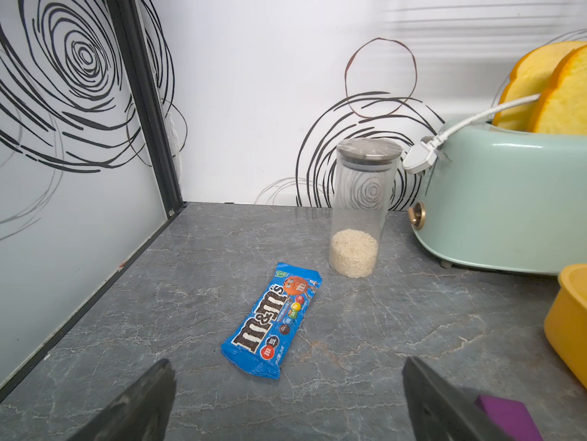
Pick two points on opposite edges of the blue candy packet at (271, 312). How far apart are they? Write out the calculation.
Actual size ≈ 12.8 cm
Edges: (245, 371), (292, 266)
Size in pixels = √((292 - 245)² + (371 - 266)²) = 115 px
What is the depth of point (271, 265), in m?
0.34
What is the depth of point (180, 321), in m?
0.27
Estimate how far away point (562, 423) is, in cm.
18.8
